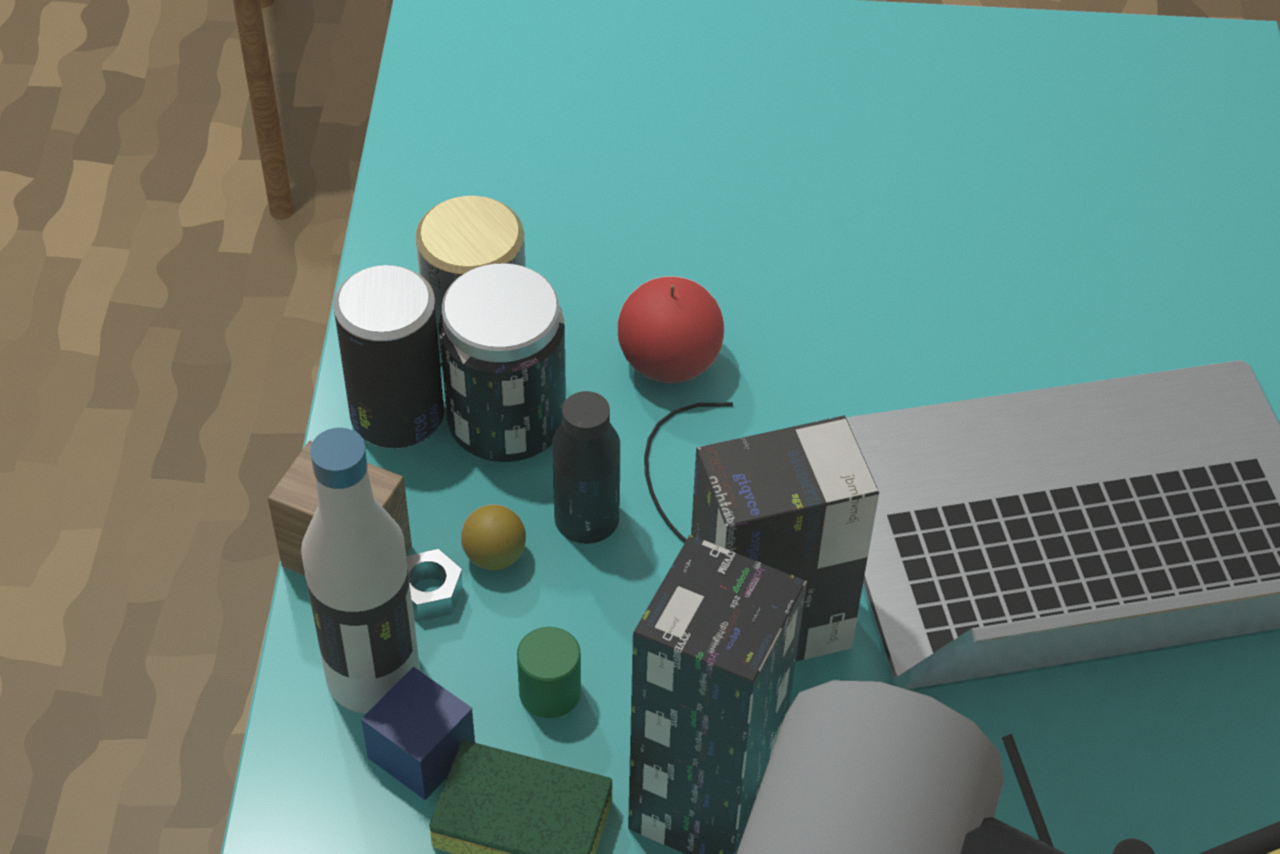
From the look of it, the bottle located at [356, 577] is 1.19 m from the camera.
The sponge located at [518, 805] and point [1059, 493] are 0.43 m apart.
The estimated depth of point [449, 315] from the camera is 1.35 m.
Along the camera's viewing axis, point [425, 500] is 1.40 m out.
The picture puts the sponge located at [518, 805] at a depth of 1.23 m.
